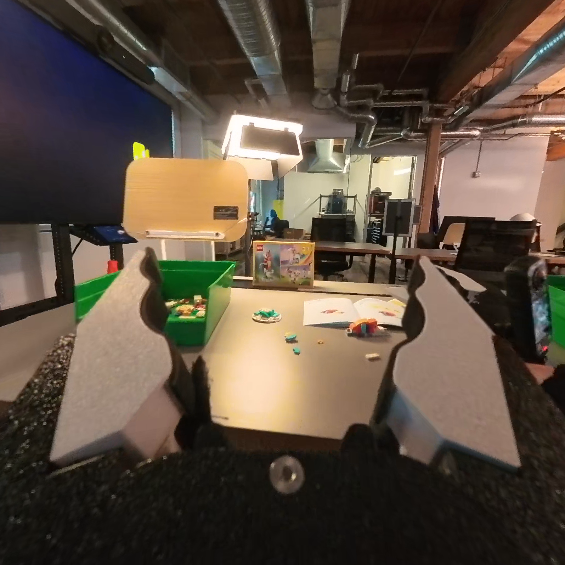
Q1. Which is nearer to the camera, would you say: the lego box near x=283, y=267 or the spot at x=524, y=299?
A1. the spot at x=524, y=299

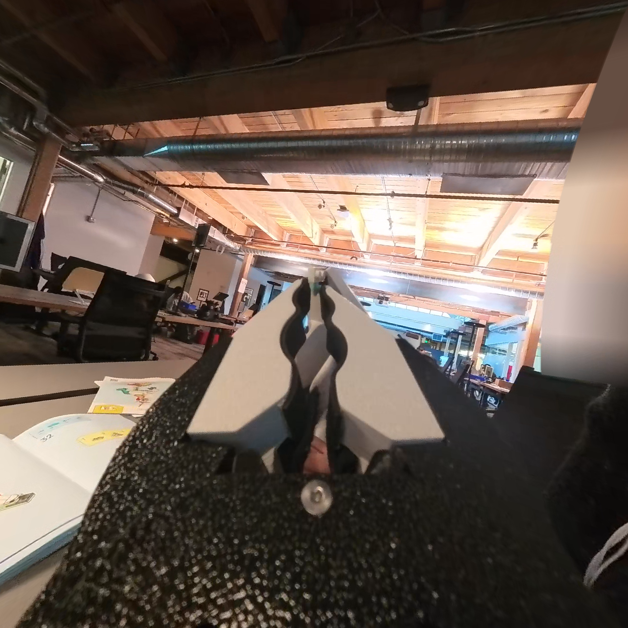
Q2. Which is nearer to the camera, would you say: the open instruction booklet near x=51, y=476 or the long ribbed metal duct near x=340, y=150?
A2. the open instruction booklet

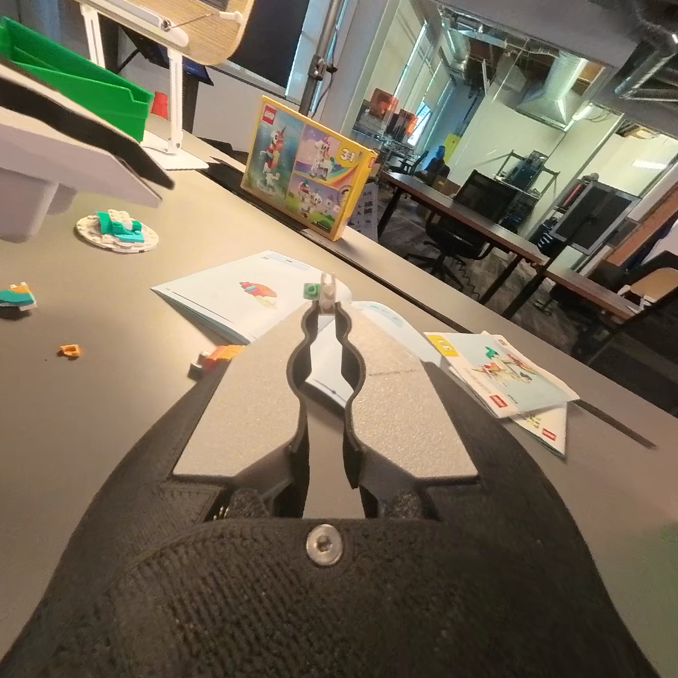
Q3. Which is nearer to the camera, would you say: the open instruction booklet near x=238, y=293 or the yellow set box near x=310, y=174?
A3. the open instruction booklet

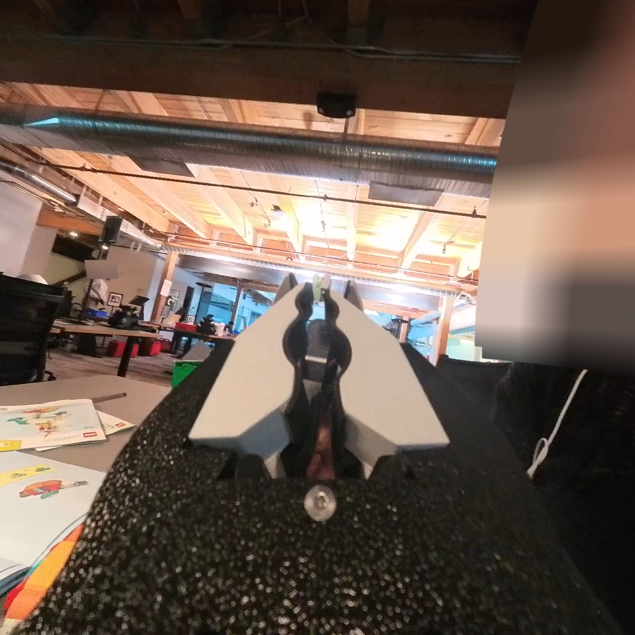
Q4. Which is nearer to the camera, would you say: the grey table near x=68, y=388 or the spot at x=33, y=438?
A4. the spot at x=33, y=438

